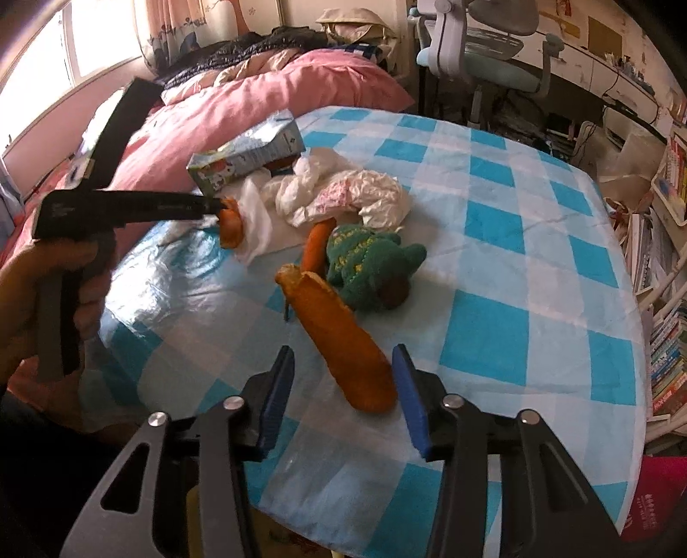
Please report the distance between the lens and pixel (342, 178). Tell me briefly.
=> Maybe 8.0 in.
Do you see a green knitted toy anywhere? Return a boolean.
=> true
Point to a small orange peel.
=> (231, 222)
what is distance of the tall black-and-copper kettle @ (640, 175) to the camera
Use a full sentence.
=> The camera can't see the tall black-and-copper kettle from here.
Find a long orange peel. Give the pixel, then the depth in inches.
=> (335, 339), 5.0 in
Give the pixel coordinates of the carton.
=> (247, 158)
